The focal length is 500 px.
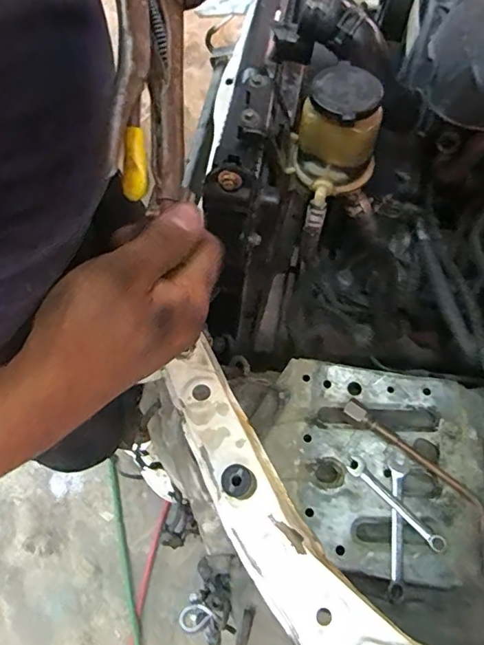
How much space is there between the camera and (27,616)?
1037 mm

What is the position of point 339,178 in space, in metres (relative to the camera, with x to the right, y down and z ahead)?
(0.099, -0.147, 0.507)

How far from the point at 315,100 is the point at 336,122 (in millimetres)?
27

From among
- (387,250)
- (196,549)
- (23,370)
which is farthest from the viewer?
(196,549)

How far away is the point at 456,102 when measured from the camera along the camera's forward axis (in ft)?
1.550

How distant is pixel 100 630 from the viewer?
1.032 meters

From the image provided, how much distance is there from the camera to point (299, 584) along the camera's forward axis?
0.317 m

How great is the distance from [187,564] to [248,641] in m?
0.684

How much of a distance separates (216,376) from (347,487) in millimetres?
233

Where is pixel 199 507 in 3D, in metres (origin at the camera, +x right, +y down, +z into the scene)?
(-0.048, 0.209, 0.559)

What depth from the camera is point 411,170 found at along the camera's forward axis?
2.074ft

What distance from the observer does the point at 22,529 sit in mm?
1106

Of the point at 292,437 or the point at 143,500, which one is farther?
the point at 143,500

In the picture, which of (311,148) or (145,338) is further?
(311,148)

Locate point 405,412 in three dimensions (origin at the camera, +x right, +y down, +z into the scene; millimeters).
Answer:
(196, 109, 597)

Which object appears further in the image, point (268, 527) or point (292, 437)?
point (292, 437)

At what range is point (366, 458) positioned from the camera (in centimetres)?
55.7

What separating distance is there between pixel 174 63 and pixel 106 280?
0.143 meters

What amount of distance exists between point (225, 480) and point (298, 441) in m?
0.235

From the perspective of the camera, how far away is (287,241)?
2.407 ft

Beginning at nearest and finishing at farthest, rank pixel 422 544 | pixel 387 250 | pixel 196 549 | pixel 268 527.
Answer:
pixel 268 527 → pixel 422 544 → pixel 387 250 → pixel 196 549

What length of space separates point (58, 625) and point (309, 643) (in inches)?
37.67

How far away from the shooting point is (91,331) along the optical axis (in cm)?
24.5
